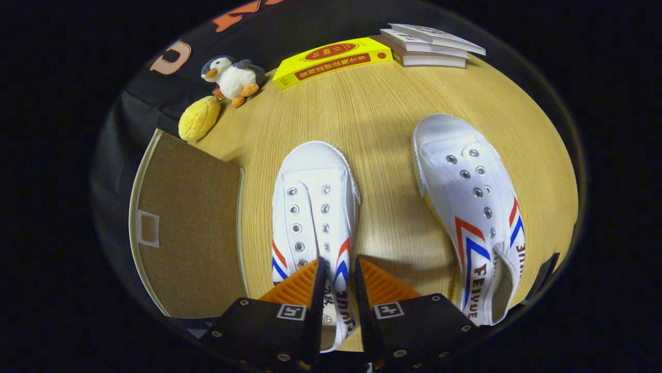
Guess how far the point at x=256, y=91 is from the lens. Report lengths in mm. Reply in plain English.
The distance between the lens and the point at x=256, y=91 is 349 millimeters.

Checking: how far is the point at x=371, y=300 from my camera right now? Report lengths in mm. Reply in plain English.
Along the camera's viewing axis, the point at x=371, y=300 is 76 millimeters out.

Estimate how far from the lens the point at x=260, y=172 is. Report lengths in mm. Reply in plain English.
Along the camera's viewing axis, the point at x=260, y=172 is 233 millimeters out.

Estimate how far from the lens the point at x=214, y=277 is. Report lengths in mm. Reply in plain English.
The camera depth at the point at x=214, y=277 is 146 millimeters.

Kindly provide the distance between the point at x=220, y=142 and the point at x=260, y=172. Report lengths in mm. Reply in plain English.
From the point at x=220, y=142 to the point at x=260, y=172 it is 215 millimeters.

Estimate how far from the lens the point at x=243, y=226 is. Report lengths in mm. Reply in plain English.
The picture puts the point at x=243, y=226 at a depth of 217 millimeters.

In the actual world, the point at x=256, y=91 is how far from the point at x=214, y=277? Report lengths in mm. Reply in plain English.
The real-world distance between the point at x=256, y=91 and the point at x=214, y=277 is approximately 493 millimeters.

What's the straight distance from the point at x=245, y=98 over to the point at x=243, y=226? Report lengths in mm. Reply in plain English.
Measured point to point, the point at x=245, y=98 and the point at x=243, y=226 are 404 millimeters apart.

